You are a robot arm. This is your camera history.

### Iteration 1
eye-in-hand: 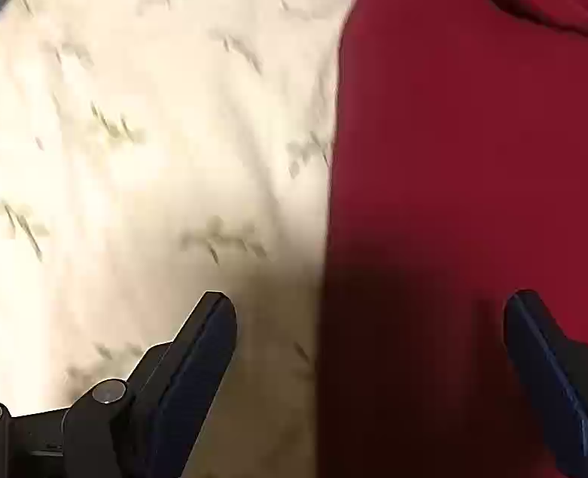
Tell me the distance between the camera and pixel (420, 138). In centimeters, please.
17.0 centimeters.

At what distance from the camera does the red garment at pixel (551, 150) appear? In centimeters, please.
18.4 centimeters.

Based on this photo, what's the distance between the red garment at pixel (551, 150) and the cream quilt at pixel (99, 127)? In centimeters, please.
19.1 centimeters.

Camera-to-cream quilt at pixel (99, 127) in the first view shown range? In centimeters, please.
16.0 centimeters.


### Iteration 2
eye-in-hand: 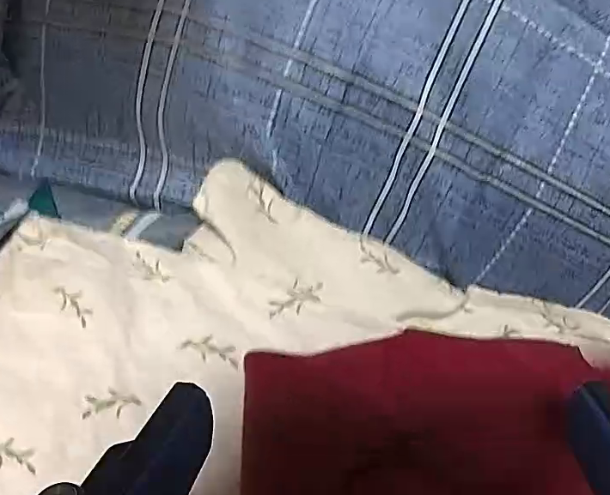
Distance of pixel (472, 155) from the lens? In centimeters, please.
28.7 centimeters.

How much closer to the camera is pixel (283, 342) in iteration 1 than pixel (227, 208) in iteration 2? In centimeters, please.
15.8 centimeters.

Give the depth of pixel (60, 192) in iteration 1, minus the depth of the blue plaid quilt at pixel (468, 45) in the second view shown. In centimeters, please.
-11.8 centimeters.


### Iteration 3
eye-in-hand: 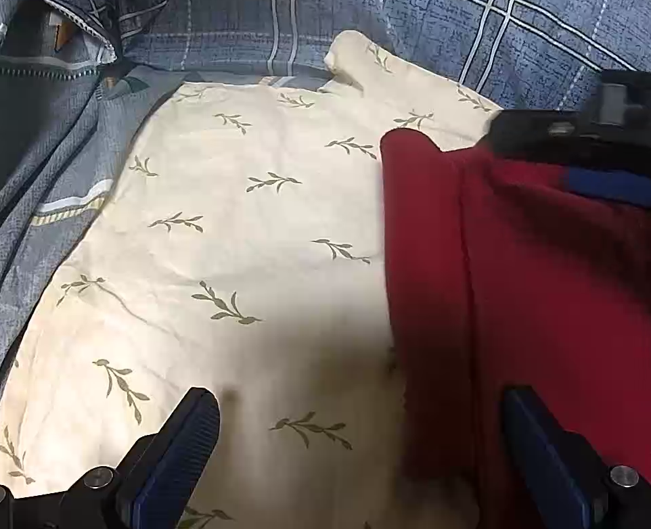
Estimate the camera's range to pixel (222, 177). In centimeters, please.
20.8 centimeters.

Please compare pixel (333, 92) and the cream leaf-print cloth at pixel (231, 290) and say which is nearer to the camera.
The cream leaf-print cloth at pixel (231, 290).

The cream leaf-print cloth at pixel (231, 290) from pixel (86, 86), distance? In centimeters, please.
22.9 centimeters.


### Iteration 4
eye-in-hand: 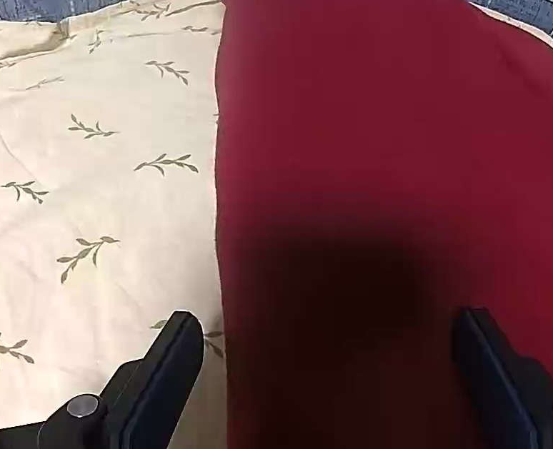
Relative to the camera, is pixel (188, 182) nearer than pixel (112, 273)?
No.

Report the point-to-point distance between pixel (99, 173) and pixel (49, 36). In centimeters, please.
15.4 centimeters.

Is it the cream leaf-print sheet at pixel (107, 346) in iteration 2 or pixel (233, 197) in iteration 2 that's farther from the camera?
Pixel (233, 197) in iteration 2.

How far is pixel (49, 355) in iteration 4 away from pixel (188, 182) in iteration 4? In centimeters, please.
9.9 centimeters.

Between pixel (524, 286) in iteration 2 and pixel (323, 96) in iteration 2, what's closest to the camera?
Pixel (323, 96) in iteration 2.

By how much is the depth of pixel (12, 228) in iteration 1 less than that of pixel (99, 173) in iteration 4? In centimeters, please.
6.1 centimeters.

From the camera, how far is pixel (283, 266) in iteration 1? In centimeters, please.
15.0 centimeters.

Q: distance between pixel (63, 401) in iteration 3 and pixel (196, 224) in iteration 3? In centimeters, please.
9.8 centimeters.

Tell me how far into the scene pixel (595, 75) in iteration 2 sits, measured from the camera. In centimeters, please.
26.5 centimeters.

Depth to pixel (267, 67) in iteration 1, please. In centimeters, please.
18.1 centimeters.

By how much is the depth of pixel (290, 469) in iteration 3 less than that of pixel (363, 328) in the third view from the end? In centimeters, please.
15.1 centimeters.

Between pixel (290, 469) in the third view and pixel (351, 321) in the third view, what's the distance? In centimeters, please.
6.1 centimeters.

